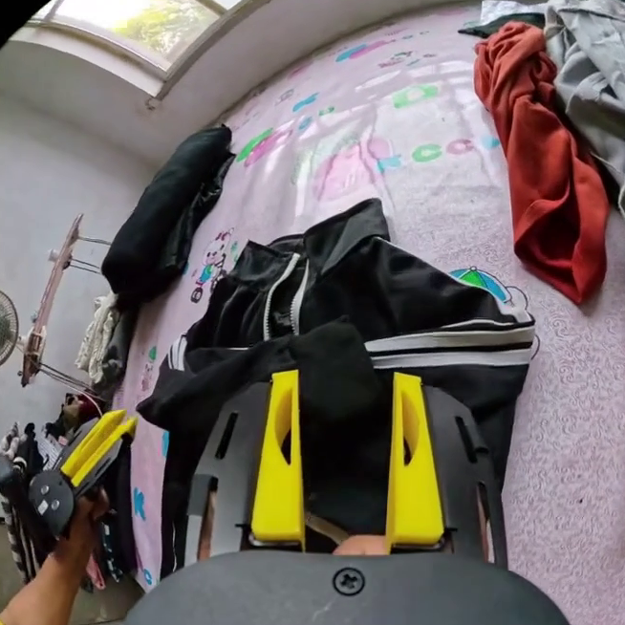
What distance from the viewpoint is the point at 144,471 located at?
0.476m

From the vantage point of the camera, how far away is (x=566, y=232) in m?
0.158

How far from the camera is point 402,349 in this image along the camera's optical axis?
0.630 feet

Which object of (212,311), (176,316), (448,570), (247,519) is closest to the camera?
(448,570)

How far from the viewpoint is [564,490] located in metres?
0.103

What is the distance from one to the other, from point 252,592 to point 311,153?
0.570m

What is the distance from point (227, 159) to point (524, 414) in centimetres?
92.4

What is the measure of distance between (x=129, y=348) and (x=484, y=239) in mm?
967

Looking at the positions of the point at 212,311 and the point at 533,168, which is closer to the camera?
the point at 533,168

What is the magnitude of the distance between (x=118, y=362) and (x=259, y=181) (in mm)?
684

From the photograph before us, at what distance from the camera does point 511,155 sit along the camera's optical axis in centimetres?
17.5

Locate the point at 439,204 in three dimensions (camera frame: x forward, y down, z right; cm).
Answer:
(26.6, -12.3, 13.3)

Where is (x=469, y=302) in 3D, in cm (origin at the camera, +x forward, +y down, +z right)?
(18.4, -1.2, 11.9)

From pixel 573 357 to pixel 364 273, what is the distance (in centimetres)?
19.4

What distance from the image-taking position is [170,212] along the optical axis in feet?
2.080

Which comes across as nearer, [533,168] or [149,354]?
[533,168]

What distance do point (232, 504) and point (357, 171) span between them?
415 mm

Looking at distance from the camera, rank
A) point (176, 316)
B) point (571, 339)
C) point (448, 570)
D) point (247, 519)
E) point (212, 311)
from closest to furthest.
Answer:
point (448, 570) < point (247, 519) < point (571, 339) < point (212, 311) < point (176, 316)

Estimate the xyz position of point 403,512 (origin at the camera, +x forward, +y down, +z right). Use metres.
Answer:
(0.052, 0.050, 0.023)

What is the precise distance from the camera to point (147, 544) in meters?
0.398

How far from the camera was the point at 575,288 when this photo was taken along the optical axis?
0.488ft

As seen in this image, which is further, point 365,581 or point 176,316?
point 176,316

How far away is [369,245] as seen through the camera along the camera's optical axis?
24.7 centimetres
